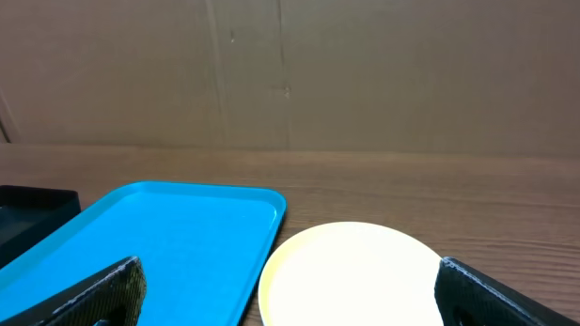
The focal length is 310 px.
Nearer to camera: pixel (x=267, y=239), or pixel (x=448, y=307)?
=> pixel (x=448, y=307)
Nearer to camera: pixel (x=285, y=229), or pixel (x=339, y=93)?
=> pixel (x=285, y=229)
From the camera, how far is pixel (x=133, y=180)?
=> 57.7 cm
